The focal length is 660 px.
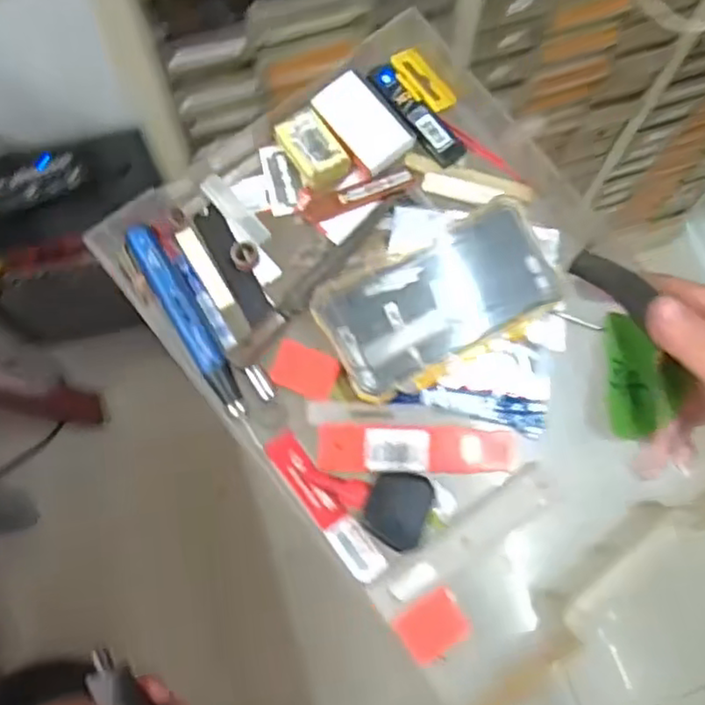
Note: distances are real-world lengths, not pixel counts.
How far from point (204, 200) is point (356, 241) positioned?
0.303 ft

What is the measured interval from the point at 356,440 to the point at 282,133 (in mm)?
183

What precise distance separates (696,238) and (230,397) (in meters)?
1.064

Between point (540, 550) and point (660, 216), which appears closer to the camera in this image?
point (540, 550)

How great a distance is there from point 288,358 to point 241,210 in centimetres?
9.5

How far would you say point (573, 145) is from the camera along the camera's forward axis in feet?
2.512

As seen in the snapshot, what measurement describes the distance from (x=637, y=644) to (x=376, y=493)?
2.722 feet

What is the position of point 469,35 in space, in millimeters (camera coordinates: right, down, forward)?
(96, -259, 543)

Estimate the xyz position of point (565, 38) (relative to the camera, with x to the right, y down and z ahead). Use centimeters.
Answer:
(19.4, -28.7, 60.7)

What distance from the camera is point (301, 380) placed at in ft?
1.216

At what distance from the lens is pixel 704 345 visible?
1.146ft

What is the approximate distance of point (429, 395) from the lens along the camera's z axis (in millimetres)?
375

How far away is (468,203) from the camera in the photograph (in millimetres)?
402

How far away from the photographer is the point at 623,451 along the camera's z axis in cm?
38.1

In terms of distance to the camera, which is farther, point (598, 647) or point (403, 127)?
point (598, 647)

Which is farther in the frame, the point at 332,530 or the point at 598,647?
the point at 598,647

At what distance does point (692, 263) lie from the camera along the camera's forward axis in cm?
117.5

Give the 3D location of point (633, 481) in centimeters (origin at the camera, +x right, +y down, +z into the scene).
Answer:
(16.0, 7.3, 37.7)

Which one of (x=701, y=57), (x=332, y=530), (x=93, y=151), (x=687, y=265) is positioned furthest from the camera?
(x=687, y=265)

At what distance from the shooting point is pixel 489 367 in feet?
1.256

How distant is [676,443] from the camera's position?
0.391 metres

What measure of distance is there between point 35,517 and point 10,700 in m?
0.257

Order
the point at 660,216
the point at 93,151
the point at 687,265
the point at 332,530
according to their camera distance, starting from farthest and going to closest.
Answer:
the point at 687,265, the point at 660,216, the point at 93,151, the point at 332,530
